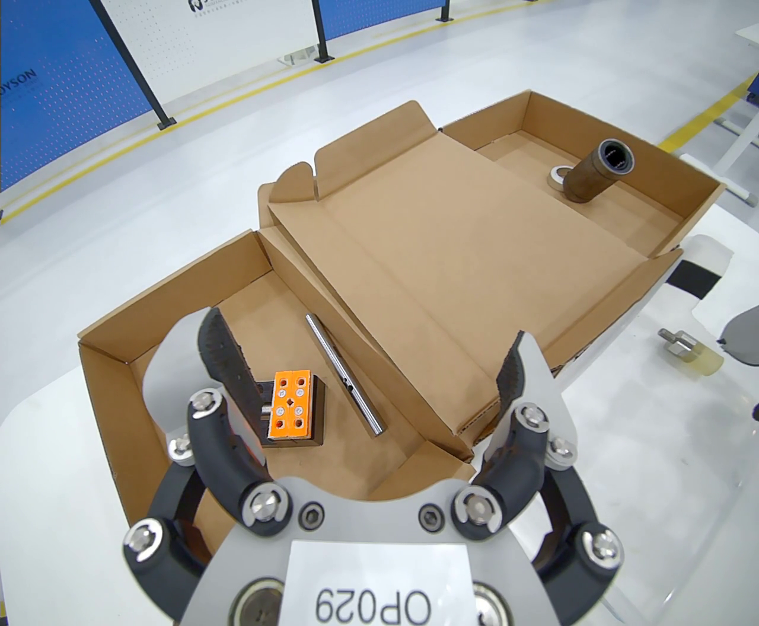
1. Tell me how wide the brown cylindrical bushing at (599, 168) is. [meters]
It's about 0.05 meters across.
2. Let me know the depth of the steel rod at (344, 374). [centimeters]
Approximately 29 centimeters.
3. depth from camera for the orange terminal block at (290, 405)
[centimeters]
That's 24 centimeters.
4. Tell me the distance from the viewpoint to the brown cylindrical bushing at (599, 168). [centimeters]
I'd say 34 centimeters.
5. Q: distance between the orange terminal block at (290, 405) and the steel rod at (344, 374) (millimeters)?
Around 67 millimeters, point to point.
